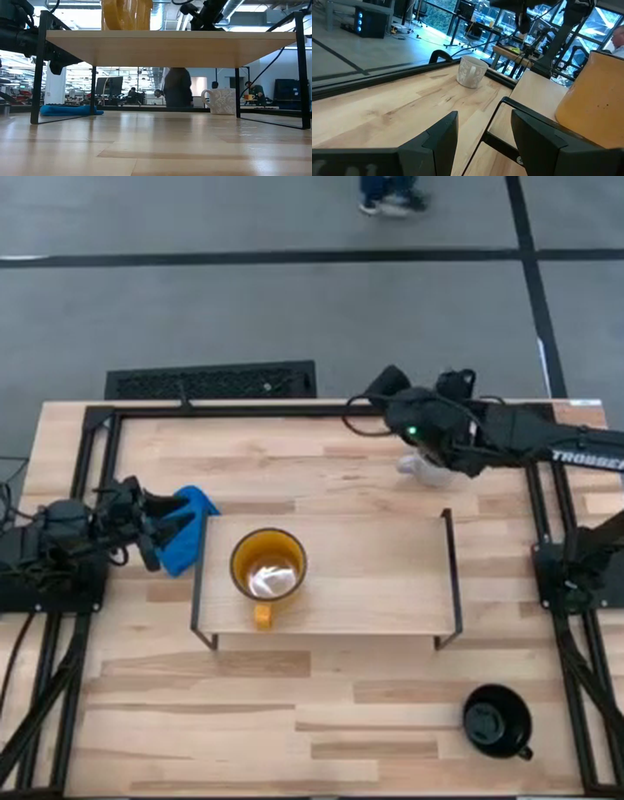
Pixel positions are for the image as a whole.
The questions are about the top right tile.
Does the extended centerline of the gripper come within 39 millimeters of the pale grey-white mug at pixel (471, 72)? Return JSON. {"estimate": false}
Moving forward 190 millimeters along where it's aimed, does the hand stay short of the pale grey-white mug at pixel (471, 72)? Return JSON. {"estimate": true}
